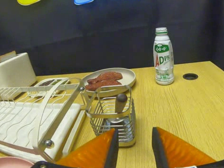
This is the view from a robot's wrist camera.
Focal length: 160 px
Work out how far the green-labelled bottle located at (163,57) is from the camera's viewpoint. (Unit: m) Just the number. 0.435
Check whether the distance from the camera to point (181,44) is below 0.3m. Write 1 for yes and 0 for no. 0
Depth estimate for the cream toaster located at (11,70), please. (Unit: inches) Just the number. 20.8
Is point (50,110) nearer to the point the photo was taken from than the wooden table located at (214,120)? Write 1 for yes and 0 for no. 0
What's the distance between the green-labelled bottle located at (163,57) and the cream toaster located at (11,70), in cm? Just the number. 56.7
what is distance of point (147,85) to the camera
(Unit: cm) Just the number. 50.7
